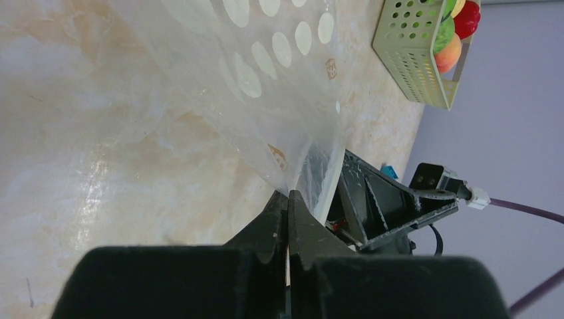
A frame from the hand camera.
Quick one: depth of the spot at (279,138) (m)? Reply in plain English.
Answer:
Measured from the camera, the spot at (279,138) is 0.297 m away.
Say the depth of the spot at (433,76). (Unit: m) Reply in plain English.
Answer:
Seen from the camera, the spot at (433,76) lies at a depth of 0.429 m.
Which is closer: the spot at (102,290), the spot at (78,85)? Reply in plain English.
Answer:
Comparing how far the spot at (102,290) and the spot at (78,85) are from the camera, the nearer is the spot at (102,290).
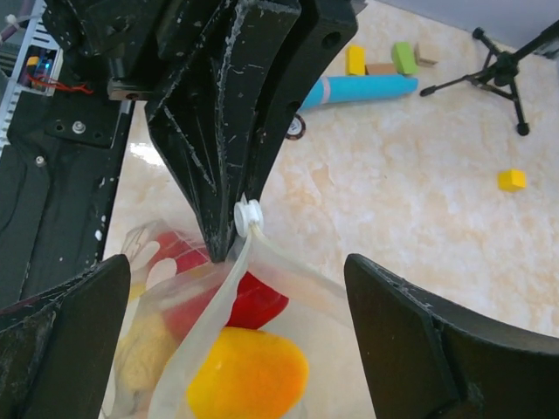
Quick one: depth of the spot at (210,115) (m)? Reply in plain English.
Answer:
Measured from the camera, the spot at (210,115) is 0.165 m away.
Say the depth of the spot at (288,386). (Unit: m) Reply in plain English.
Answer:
Seen from the camera, the spot at (288,386) lies at a depth of 0.255 m.
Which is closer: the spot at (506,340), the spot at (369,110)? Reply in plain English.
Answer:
Comparing how far the spot at (506,340) and the spot at (369,110) are from the camera, the nearer is the spot at (506,340).
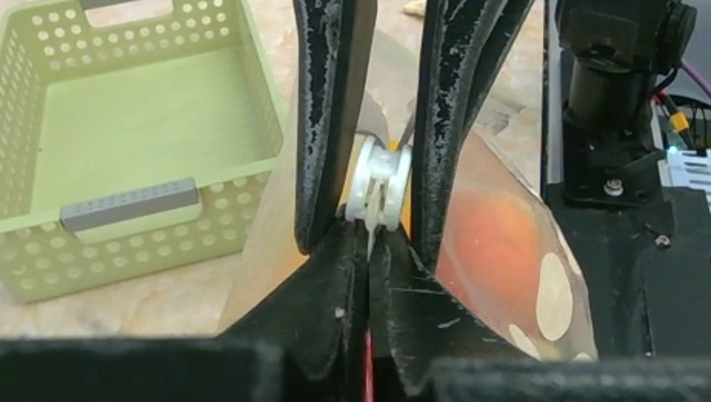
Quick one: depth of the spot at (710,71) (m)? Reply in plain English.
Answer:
Measured from the camera, the spot at (710,71) is 0.591 m away.
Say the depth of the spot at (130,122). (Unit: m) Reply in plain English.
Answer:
Seen from the camera, the spot at (130,122) lies at a depth of 0.588 m.
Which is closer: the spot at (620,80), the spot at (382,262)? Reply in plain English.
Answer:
Comparing how far the spot at (620,80) and the spot at (382,262) are from the camera, the nearer is the spot at (382,262).
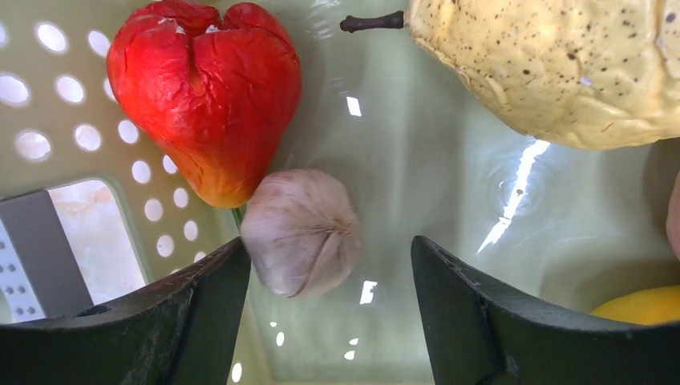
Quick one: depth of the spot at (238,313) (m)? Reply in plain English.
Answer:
Measured from the camera, the spot at (238,313) is 0.127 m away.
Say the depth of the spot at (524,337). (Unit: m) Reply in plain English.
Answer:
Seen from the camera, the spot at (524,337) lies at a depth of 0.061 m.
